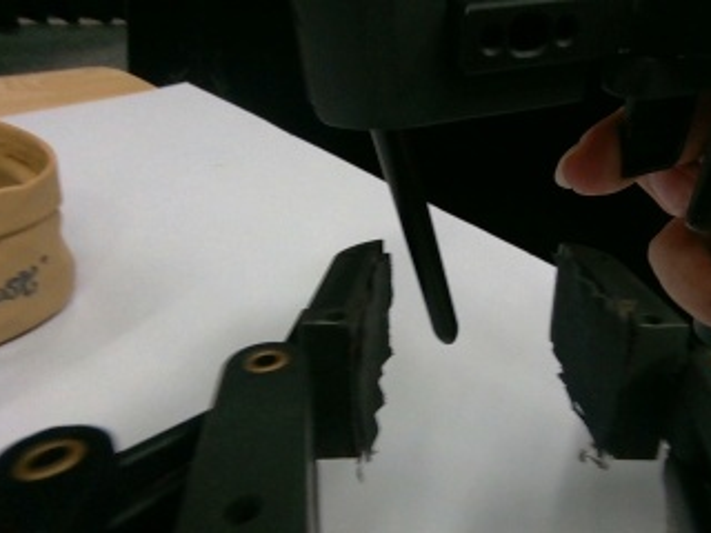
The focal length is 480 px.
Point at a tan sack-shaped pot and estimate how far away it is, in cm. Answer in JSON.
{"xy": [12, 254], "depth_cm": 19.2}
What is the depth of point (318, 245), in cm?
34.3
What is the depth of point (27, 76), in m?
0.43
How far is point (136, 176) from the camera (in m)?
0.34
